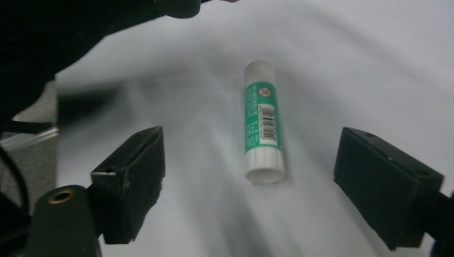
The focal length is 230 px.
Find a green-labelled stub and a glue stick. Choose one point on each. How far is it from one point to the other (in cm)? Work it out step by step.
Green-labelled stub: pixel (262, 134), depth ≈ 14.9 cm
Glue stick: pixel (266, 168), depth ≈ 14.0 cm
Offset in the image plane ≈ 2.0 cm
Depth offset = 14.9 - 14.0 = 0.9 cm
Total distance = sqrt(offset in the image plane^2 + depth offset^2) = sqrt(2.0^2 + 0.9^2) = 2.2 cm
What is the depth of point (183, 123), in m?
0.194
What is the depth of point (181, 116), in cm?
19.9
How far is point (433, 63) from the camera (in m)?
0.200
